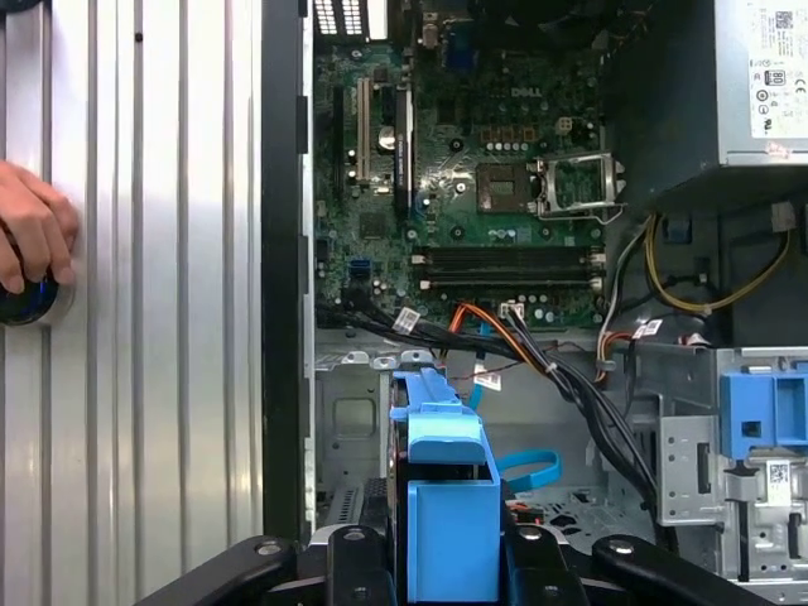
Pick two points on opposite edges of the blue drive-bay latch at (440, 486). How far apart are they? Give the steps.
Real size ~ 2.1 cm
Edge pixels: (408, 489), (499, 481)
Size in pixels = sqrt((499 - 408)**2 + (489 - 481)**2) = 91 px
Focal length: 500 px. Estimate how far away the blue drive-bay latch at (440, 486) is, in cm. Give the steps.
Distance from the camera = focal length * real size / size in pixels = 500 * 2.1 / 91 = 11.5 cm
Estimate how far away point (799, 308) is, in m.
0.338
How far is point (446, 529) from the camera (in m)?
0.112
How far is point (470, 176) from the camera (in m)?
0.424
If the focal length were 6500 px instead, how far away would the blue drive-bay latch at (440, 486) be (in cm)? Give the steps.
Distance from the camera = focal length * real size / size in pixels = 6500 * 2.1 / 91 = 150.0 cm
